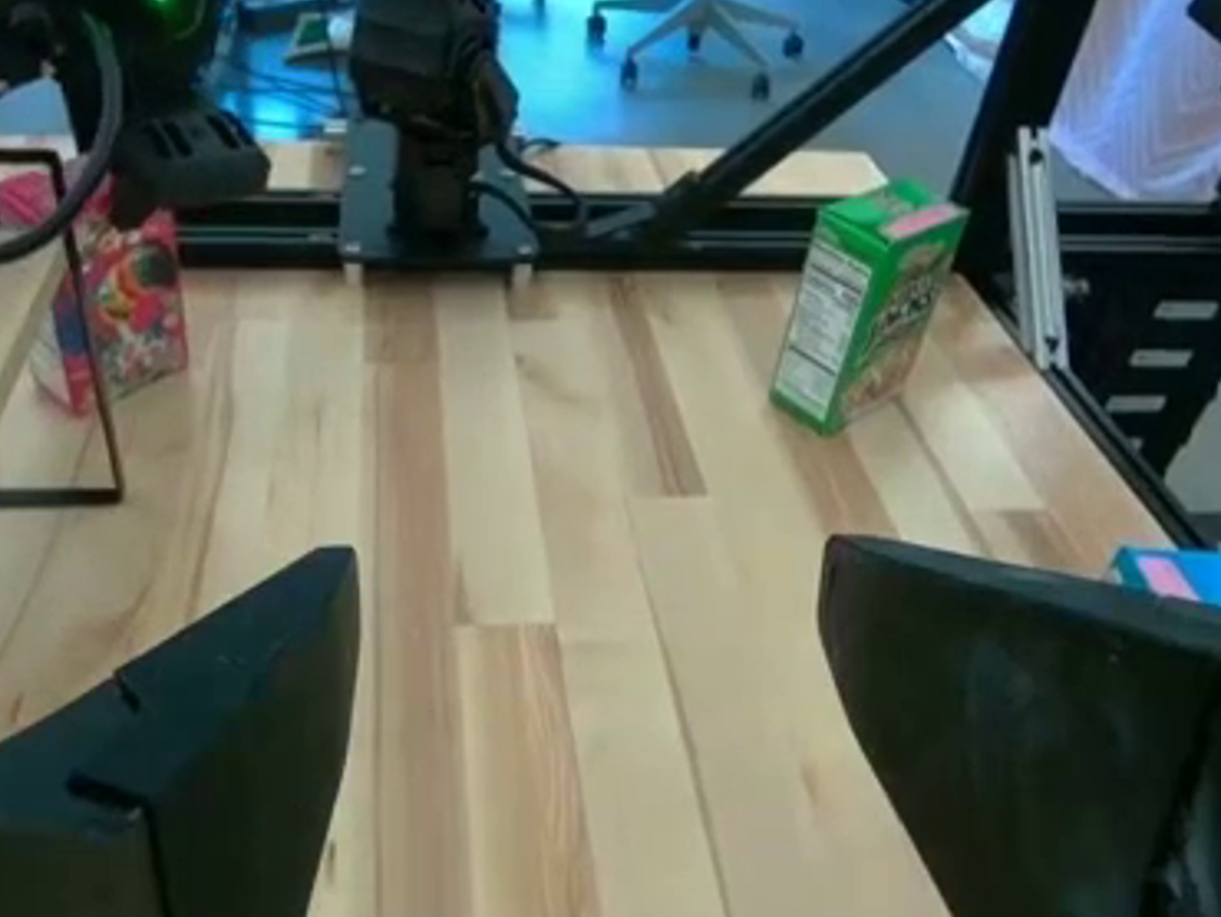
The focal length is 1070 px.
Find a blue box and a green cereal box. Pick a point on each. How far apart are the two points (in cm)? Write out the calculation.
Blue box: pixel (1216, 578), depth ≈ 34.9 cm
Green cereal box: pixel (892, 229), depth ≈ 53.1 cm
Offset in the image plane ≈ 15.0 cm
Depth offset = 53.1 - 34.9 = 18.2 cm
Distance = √(offset in the image plane² + depth offset²) = √(15.0² + 18.2²) = 23.6 cm
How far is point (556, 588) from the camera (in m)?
0.493
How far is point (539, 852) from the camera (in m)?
0.390
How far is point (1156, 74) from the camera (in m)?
3.095
